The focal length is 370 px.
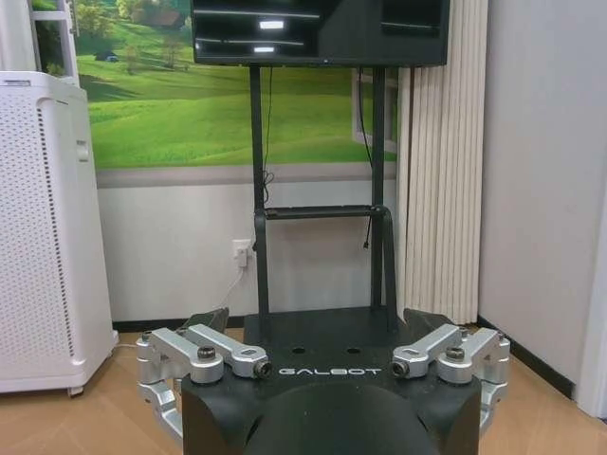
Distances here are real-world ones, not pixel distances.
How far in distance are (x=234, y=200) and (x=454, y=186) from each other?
98.1 cm

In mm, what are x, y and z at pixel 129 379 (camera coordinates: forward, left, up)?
(1391, 638, -563)

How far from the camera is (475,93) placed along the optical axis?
1.557 meters

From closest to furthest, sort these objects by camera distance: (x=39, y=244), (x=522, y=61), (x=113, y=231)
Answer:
(x=39, y=244)
(x=522, y=61)
(x=113, y=231)

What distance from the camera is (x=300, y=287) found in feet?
5.919

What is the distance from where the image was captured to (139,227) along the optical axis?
1689 millimetres

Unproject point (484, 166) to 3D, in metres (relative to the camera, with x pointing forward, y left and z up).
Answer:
(1.649, -0.826, 0.286)

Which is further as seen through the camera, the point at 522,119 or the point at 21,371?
the point at 522,119

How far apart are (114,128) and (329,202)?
3.292ft

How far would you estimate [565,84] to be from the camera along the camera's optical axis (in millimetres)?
1216

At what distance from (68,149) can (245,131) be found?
27.66 inches

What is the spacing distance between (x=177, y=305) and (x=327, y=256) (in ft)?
2.474

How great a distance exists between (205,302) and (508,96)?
159.4 centimetres

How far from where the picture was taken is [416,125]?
1568 mm

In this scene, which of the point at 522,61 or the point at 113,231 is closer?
the point at 522,61

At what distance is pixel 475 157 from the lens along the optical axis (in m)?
1.606

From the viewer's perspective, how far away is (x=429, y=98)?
1552 mm

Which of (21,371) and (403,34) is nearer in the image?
(21,371)

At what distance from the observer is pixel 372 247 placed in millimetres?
1712

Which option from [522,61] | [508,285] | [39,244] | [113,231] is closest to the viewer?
[39,244]

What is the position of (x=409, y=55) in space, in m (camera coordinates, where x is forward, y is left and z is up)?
(1.429, -0.427, 0.678)

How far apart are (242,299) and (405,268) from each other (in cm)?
77.7

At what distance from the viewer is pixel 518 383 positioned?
4.354 ft
